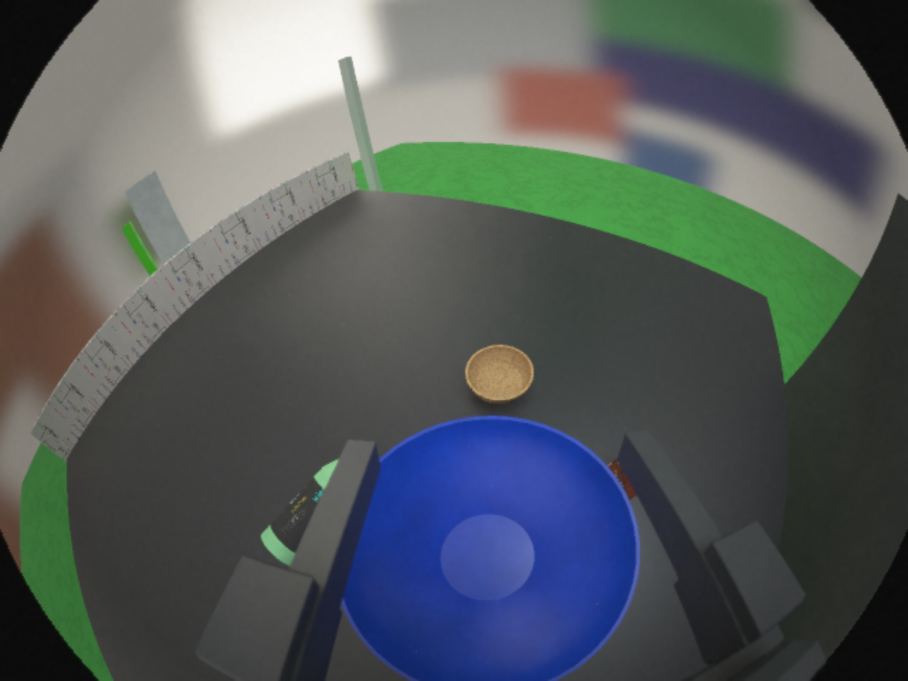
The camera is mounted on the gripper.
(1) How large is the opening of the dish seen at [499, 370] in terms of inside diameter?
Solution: Roughly 6.7 cm
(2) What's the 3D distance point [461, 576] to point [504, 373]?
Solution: Roughly 21.5 cm
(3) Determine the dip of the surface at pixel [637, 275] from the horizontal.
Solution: Roughly 0°
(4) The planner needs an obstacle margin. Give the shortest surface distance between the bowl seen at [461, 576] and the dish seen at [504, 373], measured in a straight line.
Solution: Roughly 6.1 cm
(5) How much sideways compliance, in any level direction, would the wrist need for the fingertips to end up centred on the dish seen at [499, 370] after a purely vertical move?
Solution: Roughly 14.9 cm
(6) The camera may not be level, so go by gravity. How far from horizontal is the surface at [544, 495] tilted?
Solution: Roughly 43°
